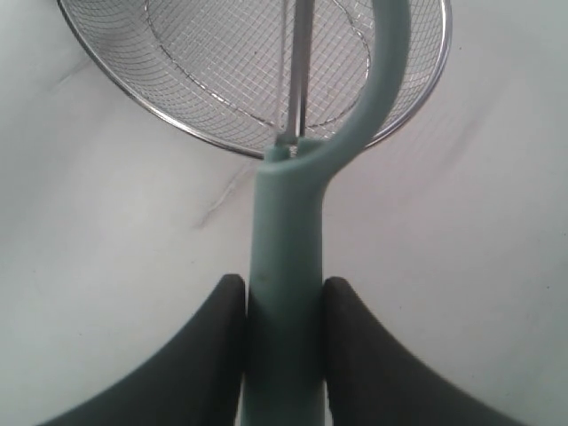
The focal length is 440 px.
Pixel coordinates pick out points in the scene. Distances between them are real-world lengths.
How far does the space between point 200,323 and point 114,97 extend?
0.325m

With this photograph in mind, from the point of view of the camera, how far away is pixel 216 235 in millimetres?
336

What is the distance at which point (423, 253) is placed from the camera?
315 millimetres

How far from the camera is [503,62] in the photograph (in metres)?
0.337

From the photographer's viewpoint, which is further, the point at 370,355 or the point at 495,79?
the point at 495,79

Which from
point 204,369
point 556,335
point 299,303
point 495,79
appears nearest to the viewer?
point 204,369

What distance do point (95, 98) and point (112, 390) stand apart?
35.0 centimetres

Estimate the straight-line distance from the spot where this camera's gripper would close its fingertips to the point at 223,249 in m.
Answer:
0.219

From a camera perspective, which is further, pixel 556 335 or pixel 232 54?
pixel 232 54

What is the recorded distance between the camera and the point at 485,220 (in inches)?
12.36

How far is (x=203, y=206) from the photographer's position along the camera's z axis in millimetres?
342

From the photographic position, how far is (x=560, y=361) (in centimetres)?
28.9

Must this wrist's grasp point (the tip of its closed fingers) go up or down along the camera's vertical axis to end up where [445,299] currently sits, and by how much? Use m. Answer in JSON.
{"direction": "down", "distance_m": 0.040}

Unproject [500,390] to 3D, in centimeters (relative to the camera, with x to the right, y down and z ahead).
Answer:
(14.3, 12.9, 29.0)

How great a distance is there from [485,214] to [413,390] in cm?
27.8

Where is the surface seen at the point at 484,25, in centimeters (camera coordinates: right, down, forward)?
(15.7, -13.1, 34.5)

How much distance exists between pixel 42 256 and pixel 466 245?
0.323 meters

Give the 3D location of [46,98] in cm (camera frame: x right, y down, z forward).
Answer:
(-20.4, -8.2, 38.0)

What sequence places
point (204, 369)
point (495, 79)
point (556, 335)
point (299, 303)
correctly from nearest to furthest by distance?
point (204, 369), point (299, 303), point (556, 335), point (495, 79)

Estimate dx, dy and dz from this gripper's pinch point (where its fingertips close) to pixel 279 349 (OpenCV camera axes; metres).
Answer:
(-0.003, 0.002, -0.020)

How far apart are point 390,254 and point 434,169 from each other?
0.072m

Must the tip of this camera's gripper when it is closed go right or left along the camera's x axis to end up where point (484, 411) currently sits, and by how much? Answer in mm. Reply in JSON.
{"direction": "right", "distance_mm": 26}

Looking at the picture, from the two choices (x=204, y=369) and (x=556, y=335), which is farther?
(x=556, y=335)

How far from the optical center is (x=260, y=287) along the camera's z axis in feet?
0.345

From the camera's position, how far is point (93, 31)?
0.348 meters

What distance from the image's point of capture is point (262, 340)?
10.2 centimetres
